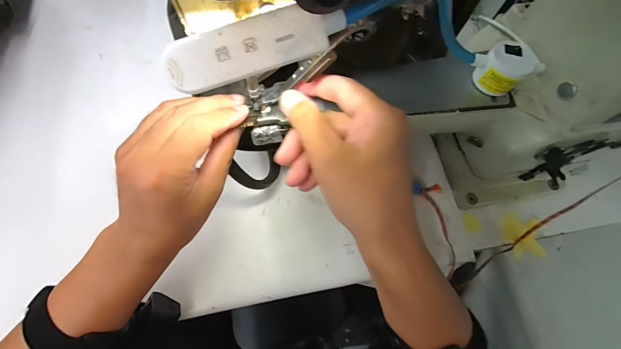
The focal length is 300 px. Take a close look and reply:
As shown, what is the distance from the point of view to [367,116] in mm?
198

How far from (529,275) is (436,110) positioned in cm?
45.7

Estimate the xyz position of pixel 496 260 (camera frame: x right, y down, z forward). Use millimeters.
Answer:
(381, 176, 604)

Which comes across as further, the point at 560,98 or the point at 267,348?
the point at 267,348

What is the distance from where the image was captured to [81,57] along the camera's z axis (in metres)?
0.429

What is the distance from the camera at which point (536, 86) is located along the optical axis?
269mm

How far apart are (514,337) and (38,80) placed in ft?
2.935

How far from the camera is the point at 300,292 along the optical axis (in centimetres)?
32.9

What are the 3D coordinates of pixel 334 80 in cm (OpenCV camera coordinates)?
(1.8, -6.9, 21.9)

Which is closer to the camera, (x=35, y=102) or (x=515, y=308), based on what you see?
(x=35, y=102)

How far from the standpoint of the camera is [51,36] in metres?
0.444

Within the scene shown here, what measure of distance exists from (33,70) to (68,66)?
0.155 feet

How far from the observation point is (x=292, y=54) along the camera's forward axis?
0.461 ft

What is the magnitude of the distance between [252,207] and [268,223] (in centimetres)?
2.8

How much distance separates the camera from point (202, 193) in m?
0.226

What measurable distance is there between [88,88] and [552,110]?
0.543m

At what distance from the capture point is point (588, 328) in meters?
0.766

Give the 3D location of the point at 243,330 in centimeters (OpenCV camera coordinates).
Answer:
(-22.7, 52.9, 100.2)

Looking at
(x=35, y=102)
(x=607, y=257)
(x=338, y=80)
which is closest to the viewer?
(x=338, y=80)

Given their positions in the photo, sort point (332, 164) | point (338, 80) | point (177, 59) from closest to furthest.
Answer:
point (177, 59) → point (332, 164) → point (338, 80)

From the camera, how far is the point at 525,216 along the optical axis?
15.45 inches

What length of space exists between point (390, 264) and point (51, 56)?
541mm
